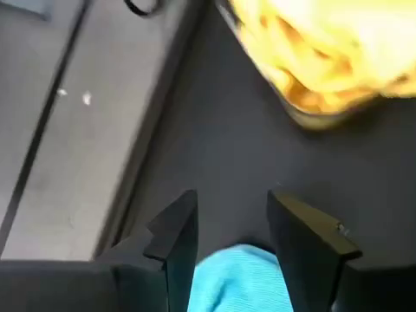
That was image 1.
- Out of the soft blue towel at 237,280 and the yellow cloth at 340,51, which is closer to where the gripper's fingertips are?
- The yellow cloth.
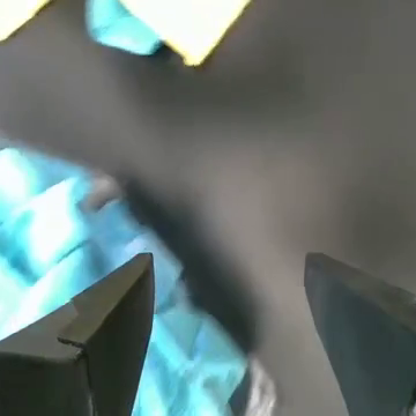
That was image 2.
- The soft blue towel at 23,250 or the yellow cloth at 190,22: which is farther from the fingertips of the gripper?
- The yellow cloth.
